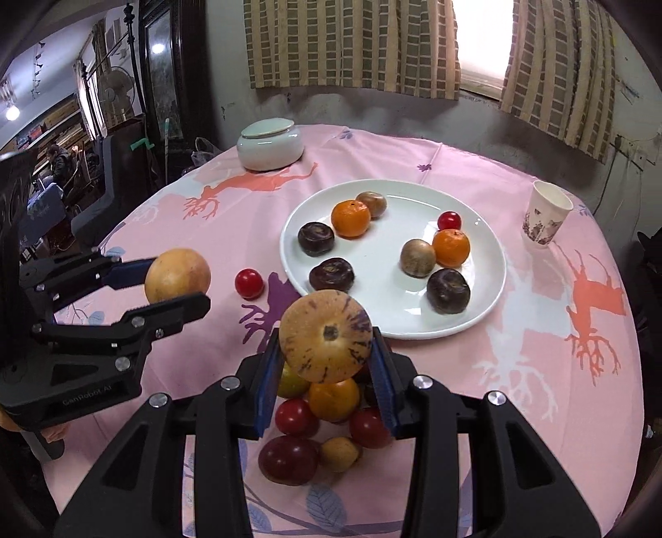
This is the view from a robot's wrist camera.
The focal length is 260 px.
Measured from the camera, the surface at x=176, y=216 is 0.375 metres away.
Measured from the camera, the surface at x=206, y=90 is 1.066 metres away.
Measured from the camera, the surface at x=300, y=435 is 0.153 metres away.
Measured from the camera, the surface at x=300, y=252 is 0.281 metres away.
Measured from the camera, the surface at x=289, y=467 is 0.123 metres away.
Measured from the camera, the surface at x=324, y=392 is 0.160 metres away.
